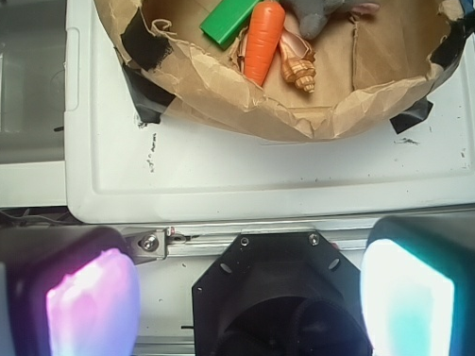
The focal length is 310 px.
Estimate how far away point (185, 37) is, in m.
0.289
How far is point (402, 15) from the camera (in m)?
0.287
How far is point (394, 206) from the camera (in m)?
0.274
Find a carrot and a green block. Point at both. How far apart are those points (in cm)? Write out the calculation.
Carrot: pixel (267, 20), depth ≈ 25.5 cm
Green block: pixel (221, 26), depth ≈ 27.1 cm
Gap in the image plane ≈ 3.9 cm
Depth gap = 27.1 − 25.5 = 1.6 cm
Total distance = √(gap in the image plane² + depth gap²) = √(3.9² + 1.6²) = 4.2 cm
